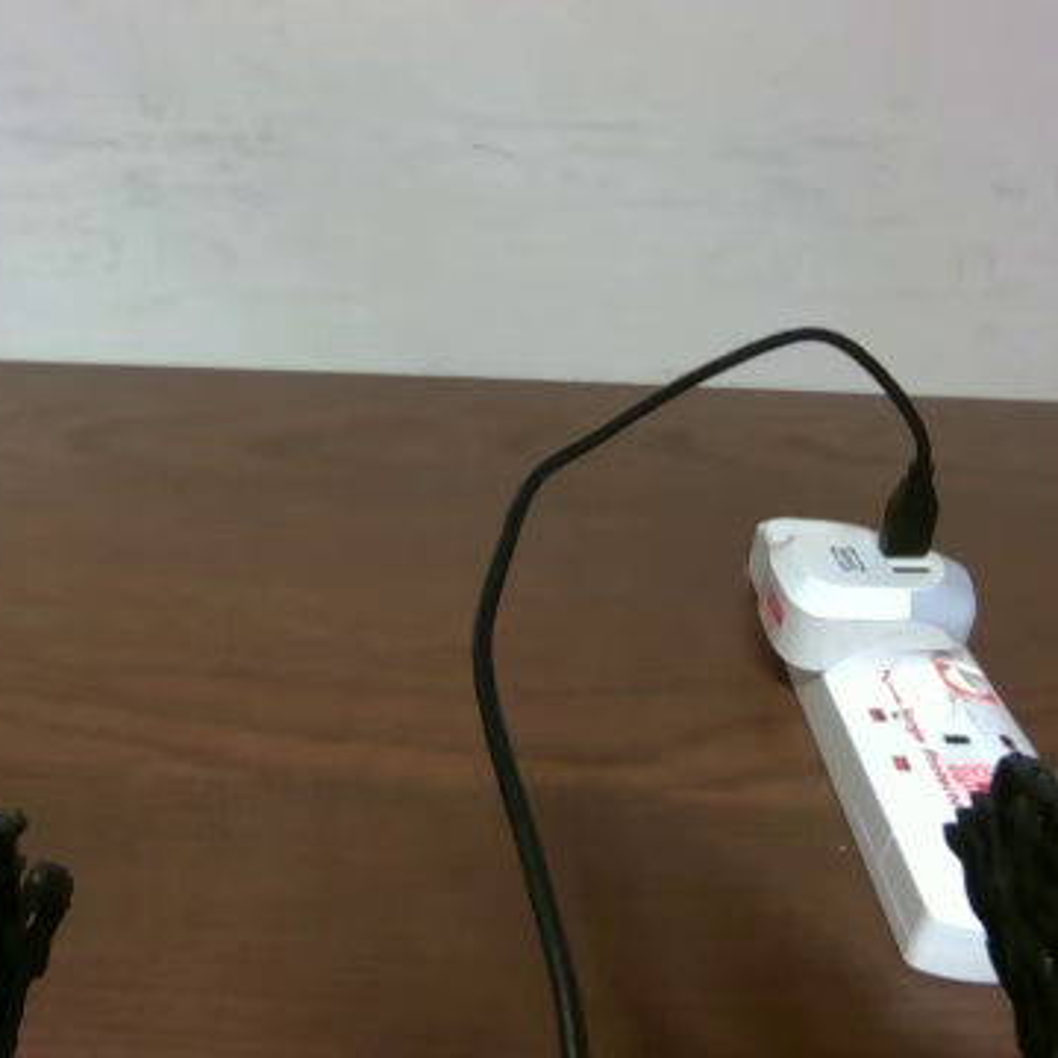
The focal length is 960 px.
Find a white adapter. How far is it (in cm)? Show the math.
Position in the image: (868, 615)
Edges: (829, 772), (999, 701)
Apparent size = √((999 − 829)² + (772 − 701)²) = 184 px
Physical size ≈ 6.4 cm
Depth = focal length × physical size ÷ apparent size = 960 × 6.4 ÷ 184 = 33.4 cm
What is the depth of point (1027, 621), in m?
0.406
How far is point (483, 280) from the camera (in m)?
0.583
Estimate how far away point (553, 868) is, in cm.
29.2
